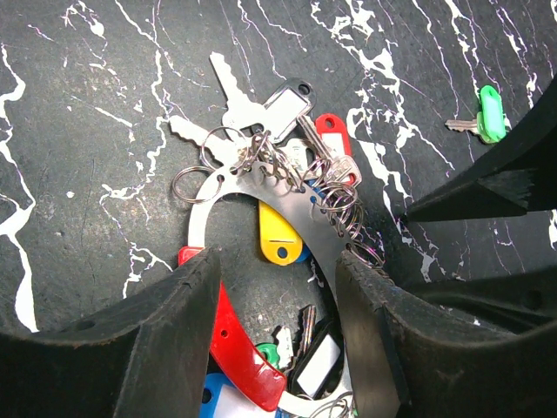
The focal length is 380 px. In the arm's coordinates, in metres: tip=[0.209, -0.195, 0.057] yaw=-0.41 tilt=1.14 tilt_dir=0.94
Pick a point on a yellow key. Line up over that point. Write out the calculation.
Yellow key: pixel (282, 243)
Spot straight below the gripper: (240, 265)
Error right in the image ≈ 0.019 m
Error up in the image ≈ 0.011 m
Image right, in the arm's axes = (cos(yaw), sin(yaw)) = (cos(-0.41), sin(-0.41)) = (0.917, -0.399)
Image up, in the arm's axes = (-sin(yaw), cos(yaw)) = (0.399, 0.917)
Move = error right × image right + error up × image up = 0.019 × (0.917, -0.399) + 0.011 × (0.399, 0.917) = (0.022, 0.003) m
New position = tip + move = (0.209, -0.195) + (0.022, 0.003) = (0.231, -0.192) m
Length of the move = √(0.022² + 0.003²) = 0.022 m
Lined up already (within 0.02 m)? 0.022 ≥ 0.02, so no
